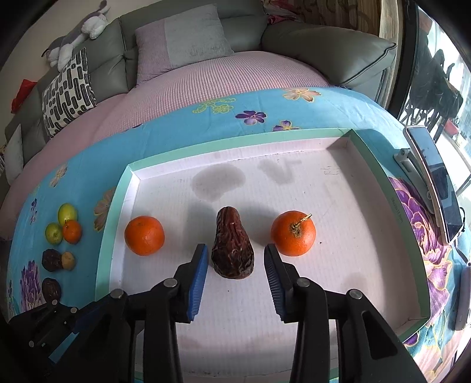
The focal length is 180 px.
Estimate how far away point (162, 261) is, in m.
0.15
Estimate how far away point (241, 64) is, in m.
0.42
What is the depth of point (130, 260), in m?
0.16
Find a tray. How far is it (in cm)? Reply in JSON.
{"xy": [324, 173], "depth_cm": 18.1}
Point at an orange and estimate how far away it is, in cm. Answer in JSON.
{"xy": [293, 229], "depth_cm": 12.3}
